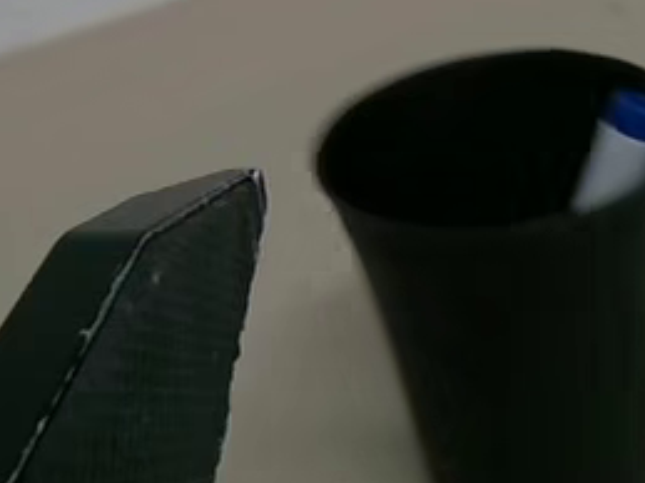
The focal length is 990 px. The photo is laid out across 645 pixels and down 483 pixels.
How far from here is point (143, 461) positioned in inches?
3.07

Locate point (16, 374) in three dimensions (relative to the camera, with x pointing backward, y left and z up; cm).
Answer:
(-7.0, 1.9, -0.8)

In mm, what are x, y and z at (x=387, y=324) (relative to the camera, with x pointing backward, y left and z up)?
(-235, -16, -19)

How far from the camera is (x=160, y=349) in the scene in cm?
8.0

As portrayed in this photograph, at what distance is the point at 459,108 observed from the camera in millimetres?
252

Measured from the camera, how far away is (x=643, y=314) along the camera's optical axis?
223mm

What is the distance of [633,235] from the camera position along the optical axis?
0.684 feet

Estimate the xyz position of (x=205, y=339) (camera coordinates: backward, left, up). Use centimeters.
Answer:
(-9.0, 1.0, -0.8)

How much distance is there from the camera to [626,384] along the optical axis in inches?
9.00

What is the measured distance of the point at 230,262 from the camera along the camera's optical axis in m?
0.098

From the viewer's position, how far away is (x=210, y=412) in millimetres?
93

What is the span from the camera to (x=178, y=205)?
3.48 inches

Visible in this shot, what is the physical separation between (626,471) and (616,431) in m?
0.015
